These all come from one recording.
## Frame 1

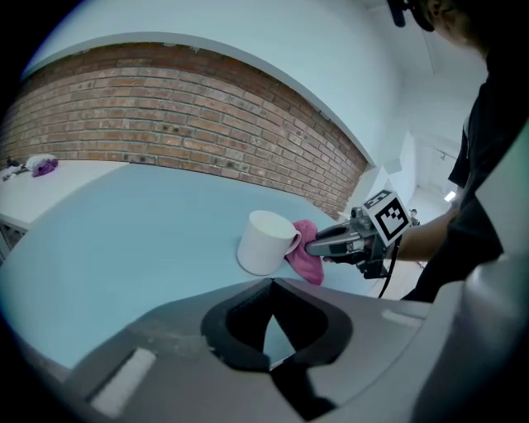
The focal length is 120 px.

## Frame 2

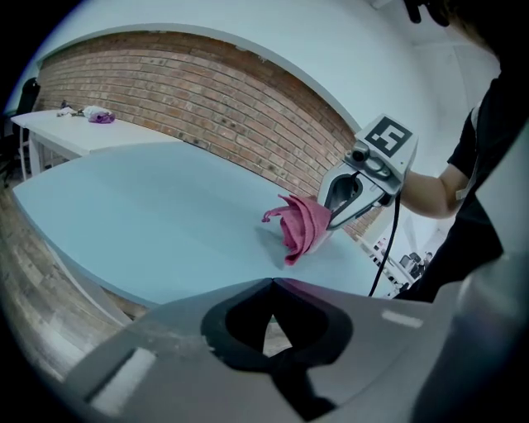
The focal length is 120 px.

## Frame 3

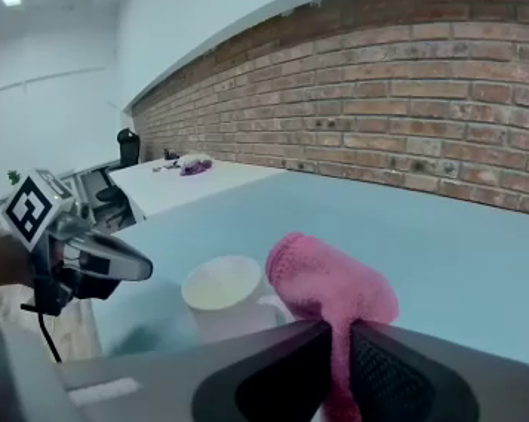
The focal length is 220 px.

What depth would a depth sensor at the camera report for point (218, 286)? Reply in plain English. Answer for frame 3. The camera is 218 mm from point (218, 286).
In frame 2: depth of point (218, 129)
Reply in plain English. The depth is 606 mm.
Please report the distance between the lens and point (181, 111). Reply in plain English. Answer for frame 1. About 431 mm.
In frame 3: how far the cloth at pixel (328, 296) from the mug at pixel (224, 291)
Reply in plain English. It's about 133 mm.
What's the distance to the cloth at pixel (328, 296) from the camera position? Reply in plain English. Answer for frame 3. Roughly 102 mm.
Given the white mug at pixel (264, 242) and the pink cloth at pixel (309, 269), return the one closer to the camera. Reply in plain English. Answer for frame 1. Should be the white mug.
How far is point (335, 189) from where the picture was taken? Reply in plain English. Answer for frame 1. About 1113 mm from the camera.
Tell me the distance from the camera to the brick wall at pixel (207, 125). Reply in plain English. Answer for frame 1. Looks like 518 mm.
